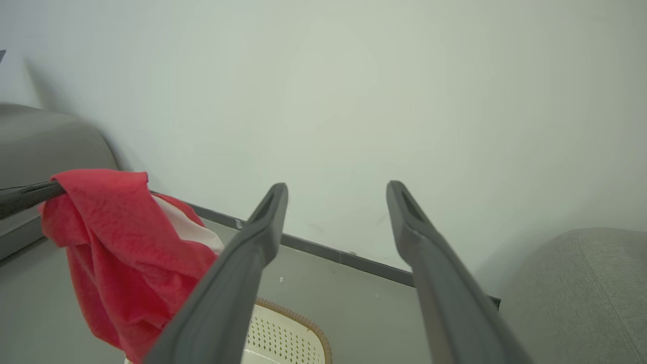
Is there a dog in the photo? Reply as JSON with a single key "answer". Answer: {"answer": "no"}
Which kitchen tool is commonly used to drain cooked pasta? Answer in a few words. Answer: A colander
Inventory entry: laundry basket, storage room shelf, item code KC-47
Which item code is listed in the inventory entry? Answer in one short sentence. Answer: The item code listed is KC-47.
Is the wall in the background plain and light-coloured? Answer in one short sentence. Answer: Yes, the wall is plain and light-coloured.
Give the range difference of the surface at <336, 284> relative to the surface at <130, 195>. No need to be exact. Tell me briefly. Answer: 46 centimeters farther.
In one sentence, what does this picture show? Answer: Two grey gripper fingers point toward a pale wall, with a red cloth held up at the left above a cream basket with holes, and grey furniture at the sides.
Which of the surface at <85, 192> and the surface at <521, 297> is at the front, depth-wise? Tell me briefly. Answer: The surface at <85, 192> is in front.
